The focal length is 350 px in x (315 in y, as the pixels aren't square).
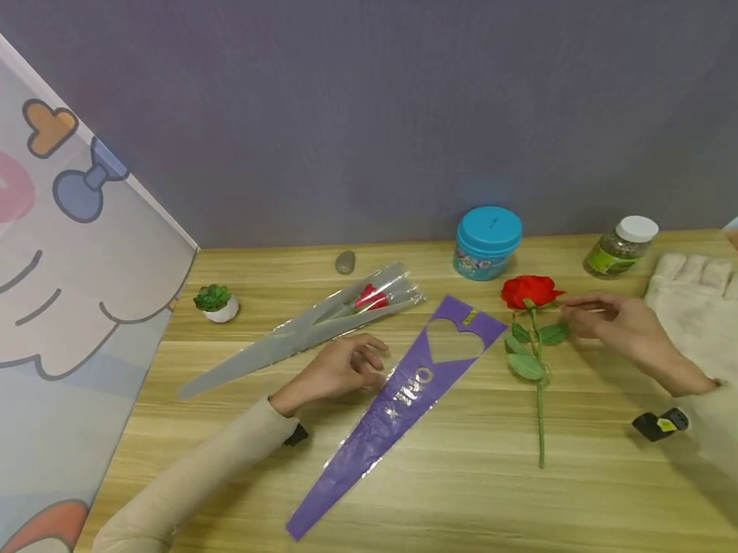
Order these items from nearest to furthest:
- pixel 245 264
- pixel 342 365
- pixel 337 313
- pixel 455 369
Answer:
1. pixel 342 365
2. pixel 455 369
3. pixel 337 313
4. pixel 245 264

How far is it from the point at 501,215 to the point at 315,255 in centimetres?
35.2

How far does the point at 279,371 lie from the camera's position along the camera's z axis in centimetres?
55.4

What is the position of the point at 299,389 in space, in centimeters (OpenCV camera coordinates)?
(-8.6, 15.4, 42.0)

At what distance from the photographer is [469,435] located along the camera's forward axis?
485 millimetres

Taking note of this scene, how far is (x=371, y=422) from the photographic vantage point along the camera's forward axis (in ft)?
1.639

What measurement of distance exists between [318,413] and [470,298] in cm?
32.3

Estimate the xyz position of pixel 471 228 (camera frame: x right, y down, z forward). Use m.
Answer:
(0.161, -0.085, 0.568)

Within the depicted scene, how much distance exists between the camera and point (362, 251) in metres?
0.699

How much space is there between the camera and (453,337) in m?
0.572

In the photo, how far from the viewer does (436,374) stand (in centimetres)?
53.9

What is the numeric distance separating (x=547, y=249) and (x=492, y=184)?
0.880 feet

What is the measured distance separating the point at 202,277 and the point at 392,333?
0.417 m

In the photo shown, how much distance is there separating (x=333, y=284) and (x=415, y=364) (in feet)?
0.720

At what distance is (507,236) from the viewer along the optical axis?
0.567m

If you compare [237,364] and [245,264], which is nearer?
[237,364]

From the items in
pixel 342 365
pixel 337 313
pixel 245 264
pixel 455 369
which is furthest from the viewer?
pixel 245 264

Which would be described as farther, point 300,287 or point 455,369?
point 300,287

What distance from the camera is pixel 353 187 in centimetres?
55.4

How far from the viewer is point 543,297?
1.890 ft

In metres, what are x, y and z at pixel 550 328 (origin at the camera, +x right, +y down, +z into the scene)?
(0.278, 0.089, 0.561)

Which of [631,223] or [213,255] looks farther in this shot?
[213,255]

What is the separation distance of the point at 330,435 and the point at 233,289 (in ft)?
1.168
